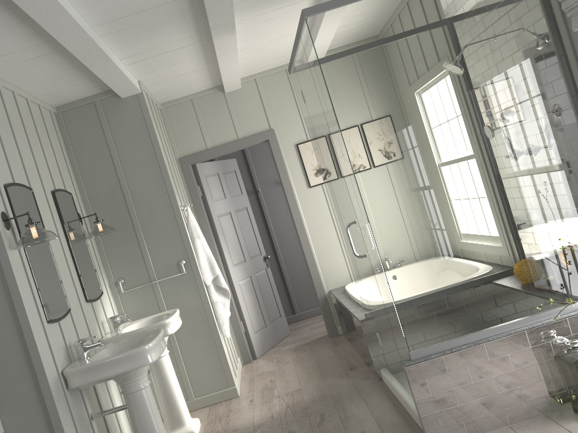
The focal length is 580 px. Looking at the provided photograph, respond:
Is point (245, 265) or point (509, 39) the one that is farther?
point (245, 265)

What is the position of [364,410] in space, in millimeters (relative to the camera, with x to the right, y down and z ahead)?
(486, 1258, 3794)

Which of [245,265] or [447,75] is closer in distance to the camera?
[447,75]

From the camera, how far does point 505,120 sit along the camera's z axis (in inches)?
122

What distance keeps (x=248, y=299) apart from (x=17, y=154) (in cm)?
307

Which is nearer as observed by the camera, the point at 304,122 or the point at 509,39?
the point at 509,39

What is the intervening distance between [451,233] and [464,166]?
358mm

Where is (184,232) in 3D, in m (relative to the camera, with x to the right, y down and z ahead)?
(-0.88, 0.14, 4.84)

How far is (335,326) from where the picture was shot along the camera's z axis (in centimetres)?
593

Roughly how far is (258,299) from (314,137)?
8.89 feet

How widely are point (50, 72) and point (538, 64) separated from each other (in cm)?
303

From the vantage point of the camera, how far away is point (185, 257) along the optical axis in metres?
4.84

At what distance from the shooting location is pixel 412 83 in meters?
3.07

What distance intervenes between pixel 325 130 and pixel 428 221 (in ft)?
2.74

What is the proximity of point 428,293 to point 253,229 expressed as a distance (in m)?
3.67

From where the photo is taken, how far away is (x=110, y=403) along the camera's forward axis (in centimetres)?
392

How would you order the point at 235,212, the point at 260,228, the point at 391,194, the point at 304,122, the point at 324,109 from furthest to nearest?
the point at 260,228, the point at 235,212, the point at 304,122, the point at 324,109, the point at 391,194

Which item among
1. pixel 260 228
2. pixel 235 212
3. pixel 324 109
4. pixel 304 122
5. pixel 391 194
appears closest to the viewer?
pixel 391 194

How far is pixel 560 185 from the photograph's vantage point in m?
3.12

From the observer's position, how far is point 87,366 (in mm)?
3208

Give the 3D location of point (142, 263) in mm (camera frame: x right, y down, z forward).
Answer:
(-1231, 397, 4821)

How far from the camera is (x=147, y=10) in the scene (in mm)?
3444

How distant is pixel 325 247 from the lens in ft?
19.5
